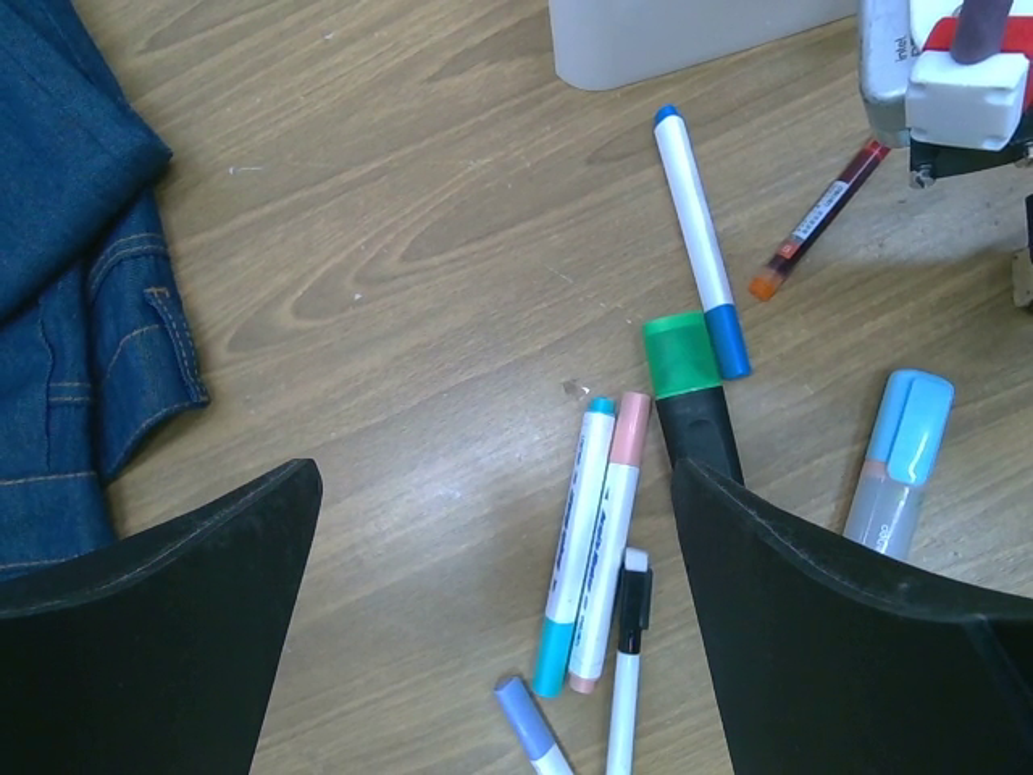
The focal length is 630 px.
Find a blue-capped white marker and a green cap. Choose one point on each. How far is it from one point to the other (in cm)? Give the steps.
Blue-capped white marker: at (669, 125), depth ~ 27.3 cm
Green cap: at (680, 351), depth ~ 25.6 cm
Offset in the image plane ~ 9.9 cm
Depth offset = 27.3 - 25.6 = 1.7 cm
Straight-line distance = sqrt(offset in the image plane**2 + depth offset**2) = sqrt(9.9**2 + 1.7**2) = 10.0 cm
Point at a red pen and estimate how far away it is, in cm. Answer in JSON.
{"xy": [865, 160], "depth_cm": 26.3}
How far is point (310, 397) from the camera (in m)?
0.290
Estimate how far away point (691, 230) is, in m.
0.269
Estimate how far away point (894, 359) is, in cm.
26.0
